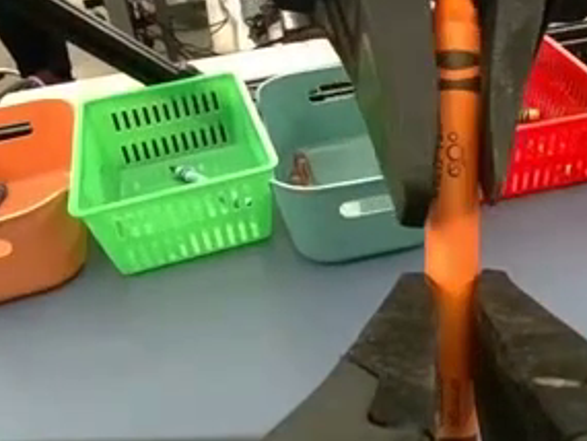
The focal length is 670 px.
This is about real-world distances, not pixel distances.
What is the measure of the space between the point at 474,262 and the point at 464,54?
0.03m

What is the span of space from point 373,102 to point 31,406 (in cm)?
28.8

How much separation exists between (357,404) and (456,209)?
0.140 feet

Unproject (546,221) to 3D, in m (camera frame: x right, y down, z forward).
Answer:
(0.151, 0.001, 0.383)

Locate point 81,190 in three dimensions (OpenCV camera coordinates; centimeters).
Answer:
(-11.4, -1.7, 38.7)

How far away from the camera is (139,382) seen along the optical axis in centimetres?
33.6

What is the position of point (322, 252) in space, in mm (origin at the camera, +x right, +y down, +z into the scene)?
(18, 18, 381)

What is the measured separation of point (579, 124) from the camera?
1.206 feet

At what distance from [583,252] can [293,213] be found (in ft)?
0.53

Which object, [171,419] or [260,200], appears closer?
[171,419]

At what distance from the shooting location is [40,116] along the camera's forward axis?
490 millimetres

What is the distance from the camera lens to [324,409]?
0.07 metres

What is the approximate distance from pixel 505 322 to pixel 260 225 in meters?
0.32

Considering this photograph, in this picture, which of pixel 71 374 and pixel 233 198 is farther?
pixel 233 198

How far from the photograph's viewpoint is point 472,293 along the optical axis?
0.10 m

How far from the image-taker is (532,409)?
6.8 centimetres

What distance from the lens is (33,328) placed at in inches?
15.09

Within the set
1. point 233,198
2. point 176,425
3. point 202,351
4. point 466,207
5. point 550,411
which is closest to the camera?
point 550,411

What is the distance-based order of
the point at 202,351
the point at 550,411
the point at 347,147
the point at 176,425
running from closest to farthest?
1. the point at 550,411
2. the point at 176,425
3. the point at 202,351
4. the point at 347,147

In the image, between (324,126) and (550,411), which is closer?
(550,411)

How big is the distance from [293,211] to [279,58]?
0.995 ft

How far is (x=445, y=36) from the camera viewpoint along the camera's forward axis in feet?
0.33

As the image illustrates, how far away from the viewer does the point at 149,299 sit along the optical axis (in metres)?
0.39
